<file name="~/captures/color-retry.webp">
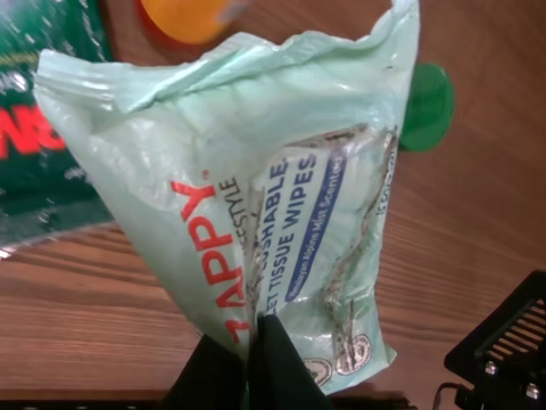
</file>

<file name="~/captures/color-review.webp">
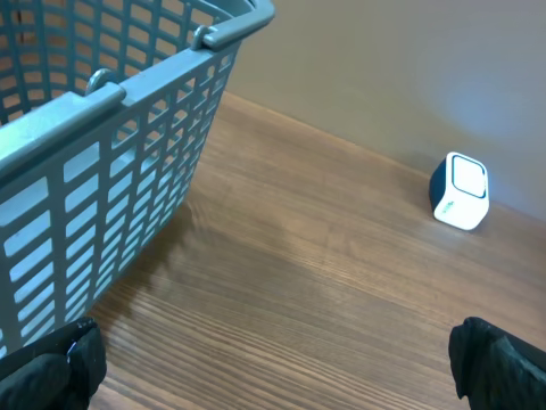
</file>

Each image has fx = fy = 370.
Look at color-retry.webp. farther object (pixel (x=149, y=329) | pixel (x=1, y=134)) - Pixel (x=149, y=329).
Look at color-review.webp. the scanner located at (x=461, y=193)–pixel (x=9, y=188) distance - 665 millimeters.
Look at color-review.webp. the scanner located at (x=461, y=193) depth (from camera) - 648 millimeters.
